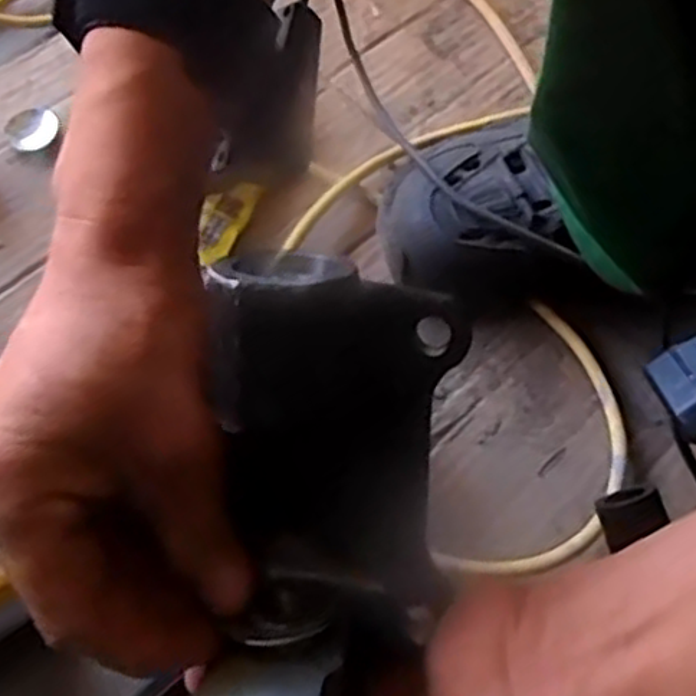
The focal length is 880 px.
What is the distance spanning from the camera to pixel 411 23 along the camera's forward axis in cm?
57.8

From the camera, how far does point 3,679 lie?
16.34 inches

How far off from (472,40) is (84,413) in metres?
0.42

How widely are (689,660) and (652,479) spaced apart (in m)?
0.21

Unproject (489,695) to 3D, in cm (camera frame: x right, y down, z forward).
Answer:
(4.2, 10.0, 27.8)

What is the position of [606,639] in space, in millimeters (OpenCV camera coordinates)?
(74, 81, 266)

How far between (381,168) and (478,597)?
289 mm

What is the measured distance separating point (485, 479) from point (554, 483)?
34mm

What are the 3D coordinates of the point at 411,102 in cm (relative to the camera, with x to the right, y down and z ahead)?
(4.1, -15.8, 55.0)

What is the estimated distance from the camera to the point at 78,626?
0.26 m

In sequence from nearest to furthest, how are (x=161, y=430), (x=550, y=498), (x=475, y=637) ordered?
(x=161, y=430)
(x=475, y=637)
(x=550, y=498)

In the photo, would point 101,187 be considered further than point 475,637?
No

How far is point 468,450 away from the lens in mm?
457

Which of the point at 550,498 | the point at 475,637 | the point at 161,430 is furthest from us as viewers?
the point at 550,498

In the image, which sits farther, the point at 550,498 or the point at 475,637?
the point at 550,498

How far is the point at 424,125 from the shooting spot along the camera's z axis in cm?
54.3

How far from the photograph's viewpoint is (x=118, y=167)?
0.27m

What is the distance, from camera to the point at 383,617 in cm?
32.1

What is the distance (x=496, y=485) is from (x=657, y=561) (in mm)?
183

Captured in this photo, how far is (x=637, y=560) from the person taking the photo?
0.907ft

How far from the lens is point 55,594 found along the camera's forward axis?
0.26 metres

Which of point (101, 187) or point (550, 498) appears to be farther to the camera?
point (550, 498)

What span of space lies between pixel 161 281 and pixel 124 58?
0.229 ft
